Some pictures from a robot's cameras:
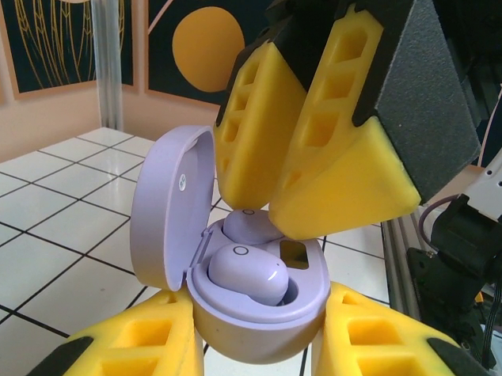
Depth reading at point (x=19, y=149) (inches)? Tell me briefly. Relative to the camera, point (x=19, y=149) sits at a depth of 24.3 in.
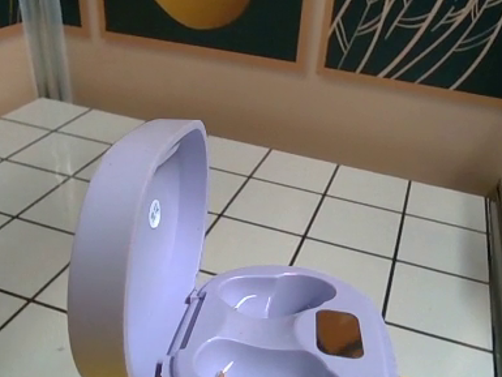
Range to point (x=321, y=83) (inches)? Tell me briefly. Looking through the camera, point (x=321, y=83) is about 29.7 in away.
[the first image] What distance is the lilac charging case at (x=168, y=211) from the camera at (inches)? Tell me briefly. The depth of the lilac charging case at (x=168, y=211) is 2.5 in.
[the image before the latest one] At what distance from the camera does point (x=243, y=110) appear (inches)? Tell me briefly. Measured from the camera, point (x=243, y=110) is 4.7 in away.
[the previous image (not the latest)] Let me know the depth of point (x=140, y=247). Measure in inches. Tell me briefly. The estimated depth of point (x=140, y=247) from the camera is 2.6 in.
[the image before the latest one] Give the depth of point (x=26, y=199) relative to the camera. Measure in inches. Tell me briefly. Measured from the camera, point (x=26, y=199) is 19.3 in away.
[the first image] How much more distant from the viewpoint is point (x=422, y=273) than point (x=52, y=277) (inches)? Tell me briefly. Behind point (x=52, y=277), at a greater camera distance, sits point (x=422, y=273), by 4.1 in.
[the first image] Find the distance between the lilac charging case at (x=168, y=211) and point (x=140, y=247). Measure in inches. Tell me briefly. The distance separating the lilac charging case at (x=168, y=211) and point (x=140, y=247) is roughly 0.4 in.
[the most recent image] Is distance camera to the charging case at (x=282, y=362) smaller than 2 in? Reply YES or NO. NO
